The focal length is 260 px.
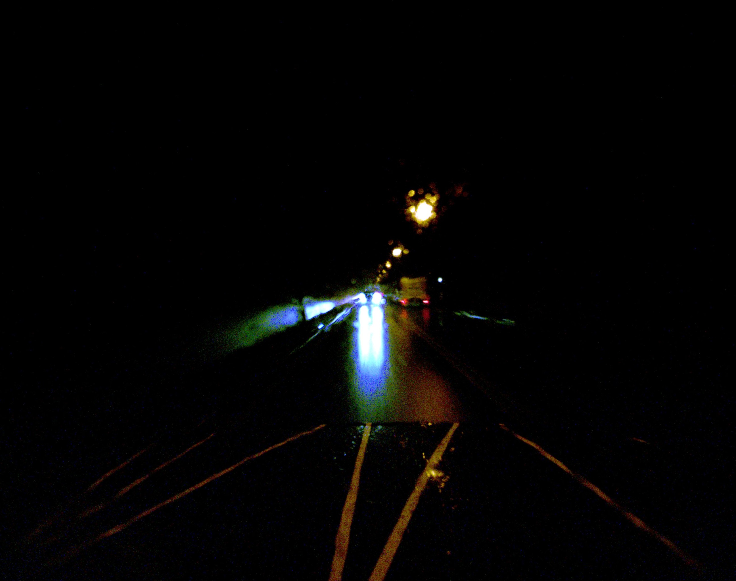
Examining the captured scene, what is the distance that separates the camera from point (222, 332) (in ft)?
18.8

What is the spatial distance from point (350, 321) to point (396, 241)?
6744 mm

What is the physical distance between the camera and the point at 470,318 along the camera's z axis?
46.6 feet

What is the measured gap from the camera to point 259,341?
24.3ft

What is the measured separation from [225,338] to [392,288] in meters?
14.5

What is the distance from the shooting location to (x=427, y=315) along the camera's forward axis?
63.5ft

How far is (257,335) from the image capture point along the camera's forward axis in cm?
740

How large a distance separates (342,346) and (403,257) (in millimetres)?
19374

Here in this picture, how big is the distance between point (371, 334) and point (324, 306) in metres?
8.90

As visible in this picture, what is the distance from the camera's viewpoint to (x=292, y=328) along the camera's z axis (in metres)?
10.5

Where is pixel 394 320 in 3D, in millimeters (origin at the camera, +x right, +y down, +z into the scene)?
(1416, 1510, 14602)

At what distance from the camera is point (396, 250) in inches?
860

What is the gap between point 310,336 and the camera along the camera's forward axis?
9.10 metres

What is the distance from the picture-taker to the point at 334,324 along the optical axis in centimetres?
1353

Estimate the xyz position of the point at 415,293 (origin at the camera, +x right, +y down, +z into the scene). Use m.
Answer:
(3.45, 0.01, 19.22)

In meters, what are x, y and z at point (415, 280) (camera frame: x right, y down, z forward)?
(3.44, -0.99, 19.27)

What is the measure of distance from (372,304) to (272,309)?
775 inches
